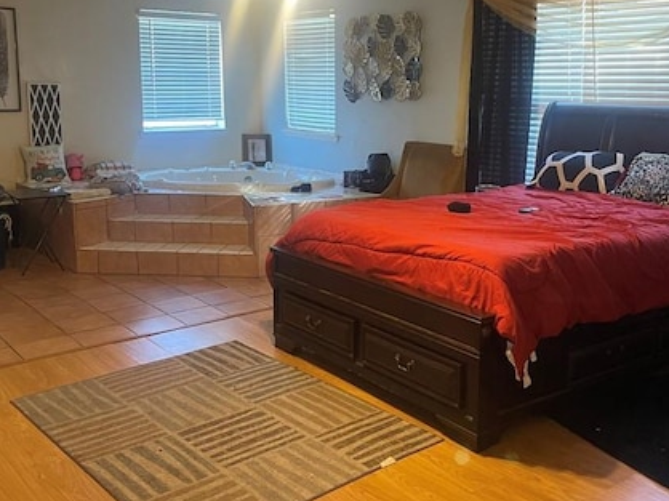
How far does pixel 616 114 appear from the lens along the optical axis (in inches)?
178

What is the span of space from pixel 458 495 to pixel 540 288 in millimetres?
809

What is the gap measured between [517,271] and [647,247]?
30.0 inches

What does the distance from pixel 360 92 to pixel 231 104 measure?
166cm

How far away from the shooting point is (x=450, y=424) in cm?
316

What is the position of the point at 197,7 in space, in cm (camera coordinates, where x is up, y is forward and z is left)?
(222, 728, 125)

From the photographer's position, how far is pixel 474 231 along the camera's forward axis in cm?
347

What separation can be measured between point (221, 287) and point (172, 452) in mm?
2372

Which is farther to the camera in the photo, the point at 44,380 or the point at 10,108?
the point at 10,108

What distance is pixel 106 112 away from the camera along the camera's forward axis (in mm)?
6873

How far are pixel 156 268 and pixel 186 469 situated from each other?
9.69ft

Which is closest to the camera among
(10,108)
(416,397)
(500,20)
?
(416,397)

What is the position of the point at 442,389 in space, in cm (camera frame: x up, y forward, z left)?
(-54, 316, -43)

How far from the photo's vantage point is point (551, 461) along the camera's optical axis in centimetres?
298

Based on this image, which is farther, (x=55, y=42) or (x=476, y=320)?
(x=55, y=42)

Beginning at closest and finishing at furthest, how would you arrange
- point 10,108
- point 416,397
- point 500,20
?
1. point 416,397
2. point 500,20
3. point 10,108

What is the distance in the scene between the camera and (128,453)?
311 centimetres

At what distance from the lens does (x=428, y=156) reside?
588cm

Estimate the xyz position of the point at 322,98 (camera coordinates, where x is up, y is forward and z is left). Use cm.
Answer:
(134, 702, 10)

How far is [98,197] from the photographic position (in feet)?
19.4

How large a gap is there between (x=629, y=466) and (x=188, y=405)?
1.82 metres

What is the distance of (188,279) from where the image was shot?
18.5 ft

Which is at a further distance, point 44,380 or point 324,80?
point 324,80
